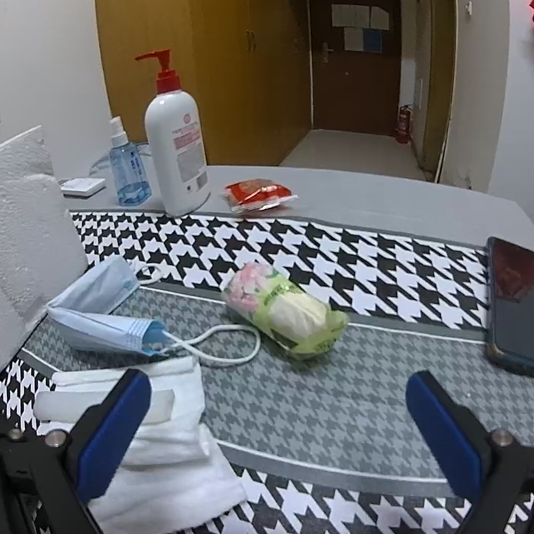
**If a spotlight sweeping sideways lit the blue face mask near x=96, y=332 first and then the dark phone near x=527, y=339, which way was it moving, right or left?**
right

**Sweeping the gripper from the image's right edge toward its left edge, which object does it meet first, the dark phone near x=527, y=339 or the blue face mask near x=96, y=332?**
the dark phone

